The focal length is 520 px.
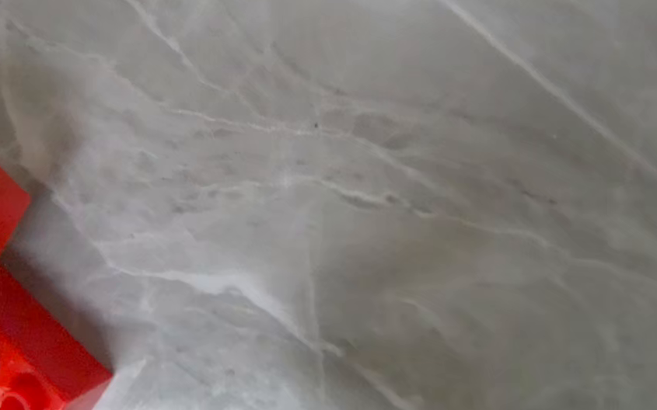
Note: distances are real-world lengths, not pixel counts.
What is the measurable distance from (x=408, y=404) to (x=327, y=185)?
0.168 ft

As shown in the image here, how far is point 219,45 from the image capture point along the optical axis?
5.04 inches

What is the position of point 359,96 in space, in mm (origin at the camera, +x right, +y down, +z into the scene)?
(7, -23, 122)

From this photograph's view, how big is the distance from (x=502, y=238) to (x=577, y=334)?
0.024 m

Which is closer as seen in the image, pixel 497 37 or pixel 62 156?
pixel 497 37

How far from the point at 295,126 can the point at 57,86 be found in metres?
0.067

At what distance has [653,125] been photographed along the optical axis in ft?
0.366

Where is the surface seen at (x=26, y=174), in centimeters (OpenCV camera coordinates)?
(-8.4, -0.8, 13.9)

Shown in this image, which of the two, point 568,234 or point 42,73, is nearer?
point 568,234

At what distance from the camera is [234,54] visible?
0.128 metres

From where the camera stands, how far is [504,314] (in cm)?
11.8

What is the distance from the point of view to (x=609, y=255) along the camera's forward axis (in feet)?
0.373

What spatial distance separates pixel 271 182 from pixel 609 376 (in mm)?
84

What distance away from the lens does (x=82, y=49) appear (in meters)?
0.135

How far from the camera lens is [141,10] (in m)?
0.132

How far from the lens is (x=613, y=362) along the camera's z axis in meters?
0.114

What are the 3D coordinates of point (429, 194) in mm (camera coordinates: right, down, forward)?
(22, -2, 120)

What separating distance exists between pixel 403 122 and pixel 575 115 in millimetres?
35

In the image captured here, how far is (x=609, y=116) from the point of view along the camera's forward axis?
113mm
